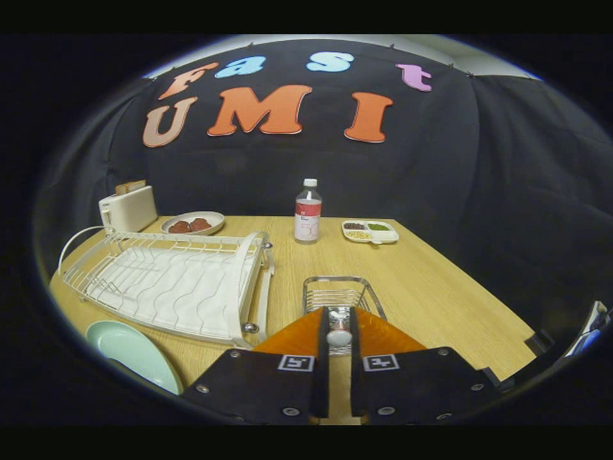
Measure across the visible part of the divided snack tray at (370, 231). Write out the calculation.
Actual size ≈ 15.6 cm
Edges: (342, 230), (398, 234)
Apparent size = √((398 − 342)² + (234 − 230)²) = 56 px
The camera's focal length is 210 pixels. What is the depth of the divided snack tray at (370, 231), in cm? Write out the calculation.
Distance from the camera = focal length × actual size ÷ apparent size = 210 × 15.6 ÷ 56 = 58.5 cm
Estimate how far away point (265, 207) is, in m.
0.711
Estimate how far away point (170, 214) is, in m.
0.663
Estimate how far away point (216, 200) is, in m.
0.673
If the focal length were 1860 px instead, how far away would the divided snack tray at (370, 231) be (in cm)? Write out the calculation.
Distance from the camera = focal length × actual size ÷ apparent size = 1860 × 15.6 ÷ 56 = 518.1 cm
